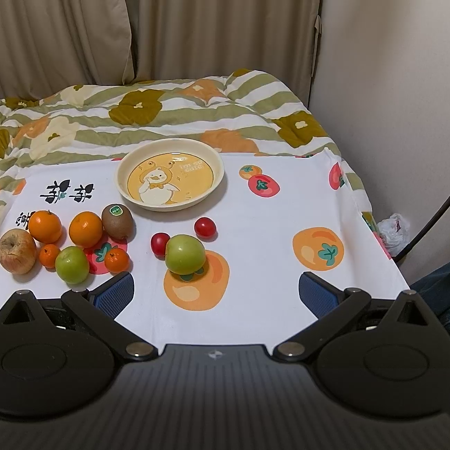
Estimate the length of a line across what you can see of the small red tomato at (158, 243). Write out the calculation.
Physical size ≈ 3.4 cm
Endpoints: (155, 255), (162, 232)
Apparent size = √((162 - 155)² + (255 - 232)²) = 24 px
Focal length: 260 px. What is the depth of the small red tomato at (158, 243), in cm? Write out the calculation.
Distance = focal length × physical size / apparent size = 260 × 3.4 / 24 = 36.8 cm
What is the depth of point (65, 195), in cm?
45.9
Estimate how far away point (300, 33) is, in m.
1.139
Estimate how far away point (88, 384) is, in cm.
4.1
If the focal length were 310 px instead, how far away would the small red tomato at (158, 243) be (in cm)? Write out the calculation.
Distance = focal length × physical size / apparent size = 310 × 3.4 / 24 = 43.9 cm
